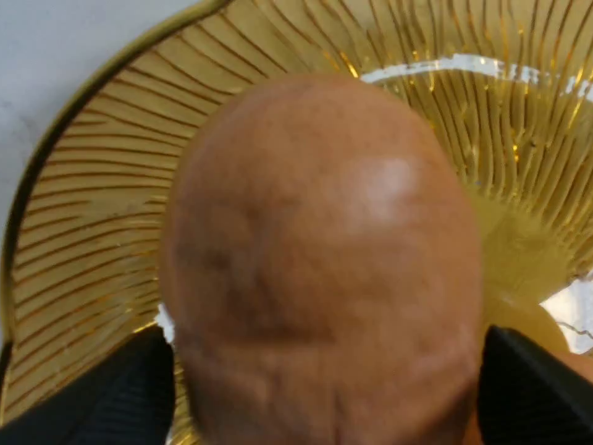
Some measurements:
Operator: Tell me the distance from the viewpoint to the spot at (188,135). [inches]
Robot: about 5.4 inches
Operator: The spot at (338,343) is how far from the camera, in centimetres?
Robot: about 9.9 centimetres
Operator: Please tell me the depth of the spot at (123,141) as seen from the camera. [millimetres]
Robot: about 136 millimetres
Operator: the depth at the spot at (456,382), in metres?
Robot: about 0.106 metres
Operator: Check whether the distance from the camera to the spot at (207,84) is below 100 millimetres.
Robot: no
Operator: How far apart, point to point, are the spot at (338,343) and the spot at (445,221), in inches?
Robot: about 1.3 inches
